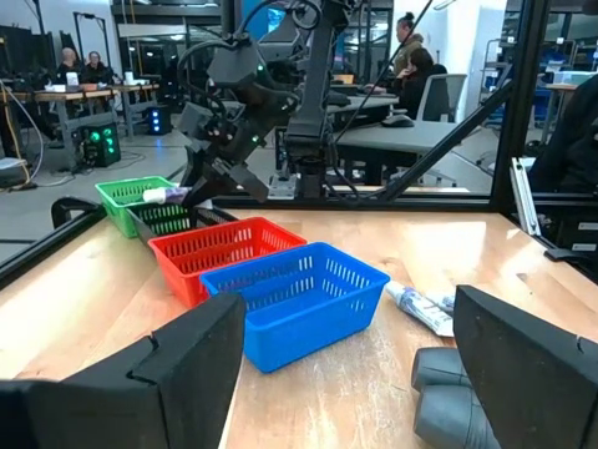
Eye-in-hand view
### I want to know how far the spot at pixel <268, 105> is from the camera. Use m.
0.526m.

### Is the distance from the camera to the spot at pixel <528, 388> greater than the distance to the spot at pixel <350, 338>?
No.

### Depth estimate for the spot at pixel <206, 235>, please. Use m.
0.499m.

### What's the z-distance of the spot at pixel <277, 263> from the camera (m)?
0.431m.

